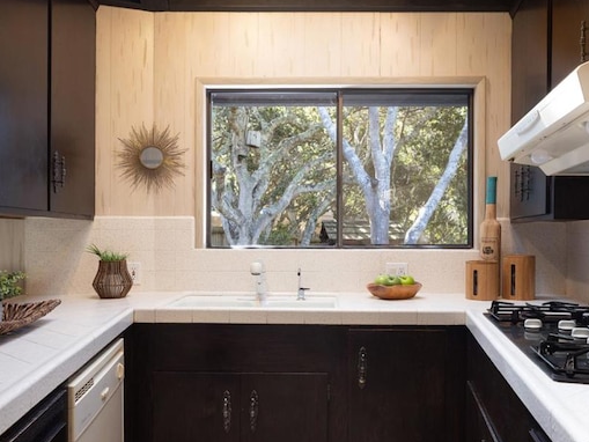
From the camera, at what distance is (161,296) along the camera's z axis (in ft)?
8.08

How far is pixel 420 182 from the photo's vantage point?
2686 mm

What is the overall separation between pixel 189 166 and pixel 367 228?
100cm

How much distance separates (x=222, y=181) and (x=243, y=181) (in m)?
0.11

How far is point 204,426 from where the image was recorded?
210 centimetres

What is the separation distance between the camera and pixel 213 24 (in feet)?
8.57

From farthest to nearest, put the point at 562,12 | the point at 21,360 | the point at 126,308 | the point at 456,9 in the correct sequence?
the point at 456,9, the point at 126,308, the point at 562,12, the point at 21,360

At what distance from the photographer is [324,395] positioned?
6.76ft

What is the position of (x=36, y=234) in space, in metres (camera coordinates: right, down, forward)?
(-1.29, 0.07, 2.56)

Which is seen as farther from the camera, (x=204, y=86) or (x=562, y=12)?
(x=204, y=86)

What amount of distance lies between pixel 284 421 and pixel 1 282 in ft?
3.84

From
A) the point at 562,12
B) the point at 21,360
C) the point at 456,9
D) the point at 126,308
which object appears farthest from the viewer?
the point at 456,9

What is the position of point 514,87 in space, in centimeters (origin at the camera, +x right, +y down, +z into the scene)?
(108, -66, 241)

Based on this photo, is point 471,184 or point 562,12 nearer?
point 562,12

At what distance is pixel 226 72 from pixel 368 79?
742 mm

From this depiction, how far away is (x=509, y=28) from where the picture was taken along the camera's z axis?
252cm

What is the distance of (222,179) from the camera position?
2749mm

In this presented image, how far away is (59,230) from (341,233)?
144 centimetres

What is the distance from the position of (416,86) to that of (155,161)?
141 centimetres

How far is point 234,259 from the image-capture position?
261cm

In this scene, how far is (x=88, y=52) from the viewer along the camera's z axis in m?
2.46

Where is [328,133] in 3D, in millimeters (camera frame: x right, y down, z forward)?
(183, -474, 2707)

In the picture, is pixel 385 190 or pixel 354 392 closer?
pixel 354 392
